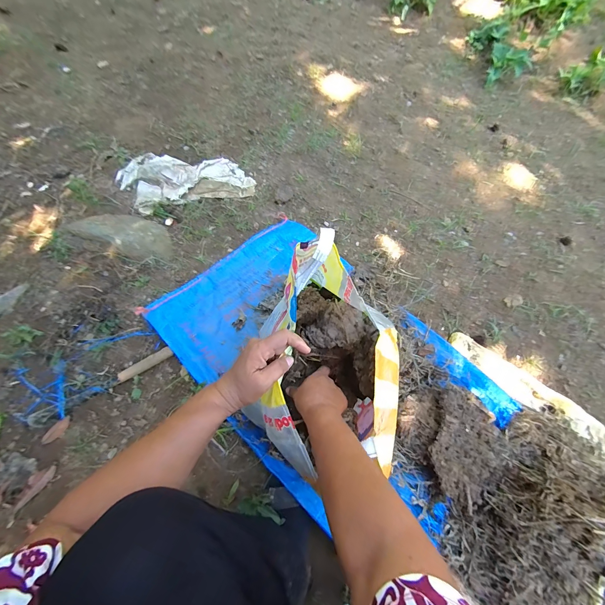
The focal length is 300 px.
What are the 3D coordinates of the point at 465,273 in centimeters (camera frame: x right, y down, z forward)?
(44.1, -7.8, 81.5)

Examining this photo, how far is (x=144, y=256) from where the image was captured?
788mm

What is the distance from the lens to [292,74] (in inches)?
48.65

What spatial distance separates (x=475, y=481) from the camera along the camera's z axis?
513 millimetres

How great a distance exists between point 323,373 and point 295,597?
1.053 feet

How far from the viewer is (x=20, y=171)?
3.180ft

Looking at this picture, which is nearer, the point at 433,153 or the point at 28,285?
the point at 28,285

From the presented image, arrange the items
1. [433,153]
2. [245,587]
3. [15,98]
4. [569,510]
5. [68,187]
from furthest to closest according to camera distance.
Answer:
[15,98] → [433,153] → [68,187] → [569,510] → [245,587]

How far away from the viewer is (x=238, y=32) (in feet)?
4.736

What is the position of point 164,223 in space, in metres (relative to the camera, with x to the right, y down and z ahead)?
(-0.398, -0.229, 0.868)

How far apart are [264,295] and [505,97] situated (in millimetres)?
1382

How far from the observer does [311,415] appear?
1.412 feet

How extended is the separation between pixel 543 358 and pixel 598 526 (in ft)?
1.163

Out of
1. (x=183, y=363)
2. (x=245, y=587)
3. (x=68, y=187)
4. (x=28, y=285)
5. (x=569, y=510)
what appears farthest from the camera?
(x=68, y=187)

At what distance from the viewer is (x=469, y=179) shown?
38.21 inches

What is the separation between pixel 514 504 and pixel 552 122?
55.56 inches

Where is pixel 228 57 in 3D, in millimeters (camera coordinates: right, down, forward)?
(-322, -1067, 1308)

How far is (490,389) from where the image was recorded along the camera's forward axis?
626mm

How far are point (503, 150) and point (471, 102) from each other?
1.129ft

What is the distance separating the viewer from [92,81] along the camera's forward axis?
48.00 inches

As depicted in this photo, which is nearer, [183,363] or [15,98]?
[183,363]

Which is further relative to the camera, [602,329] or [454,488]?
[602,329]

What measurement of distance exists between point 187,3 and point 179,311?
73.54 inches
